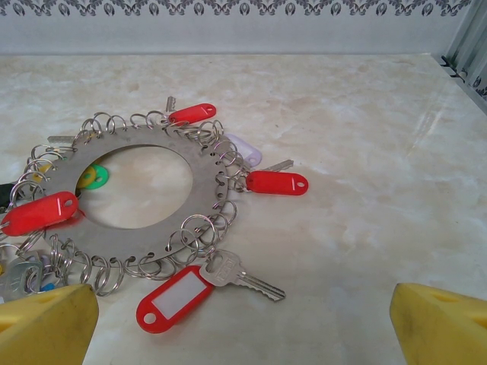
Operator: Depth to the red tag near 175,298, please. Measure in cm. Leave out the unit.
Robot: 17.0
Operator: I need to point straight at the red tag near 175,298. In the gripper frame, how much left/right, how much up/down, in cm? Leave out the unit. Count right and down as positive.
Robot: -3.9, 5.9
